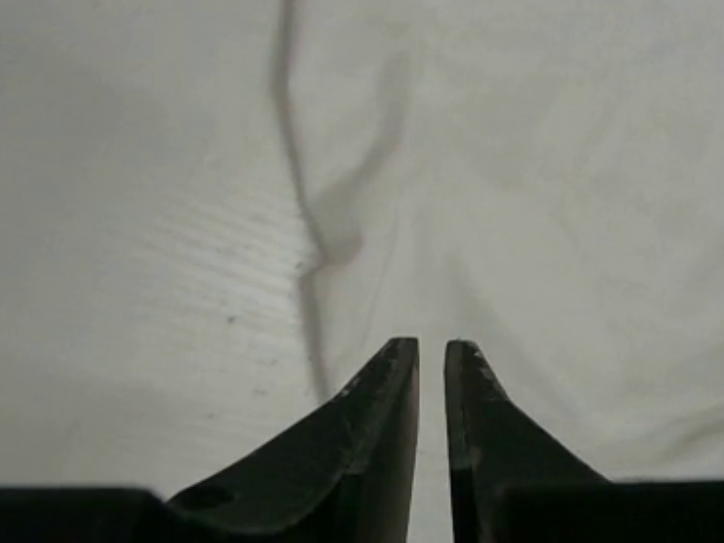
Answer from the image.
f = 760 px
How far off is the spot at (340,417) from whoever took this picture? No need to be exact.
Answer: Roughly 10cm.
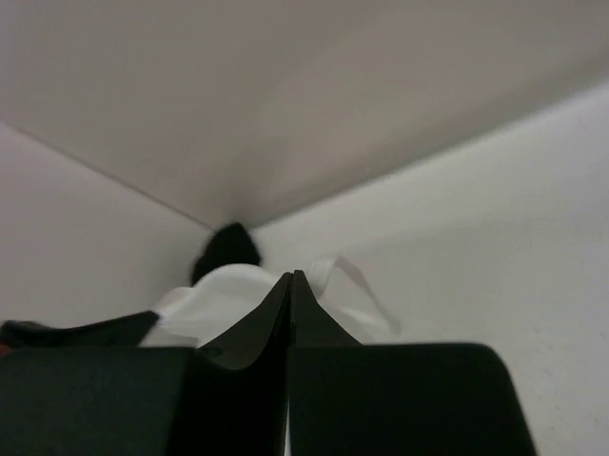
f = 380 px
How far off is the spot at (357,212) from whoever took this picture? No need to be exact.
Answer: Roughly 68cm.
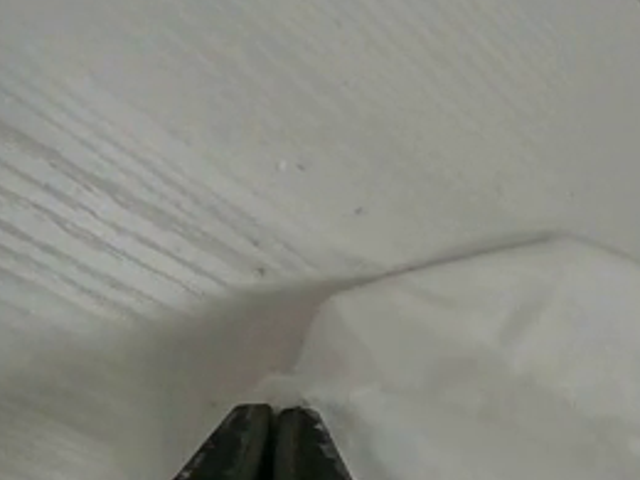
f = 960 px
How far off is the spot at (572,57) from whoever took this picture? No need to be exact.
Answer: Roughly 26cm.
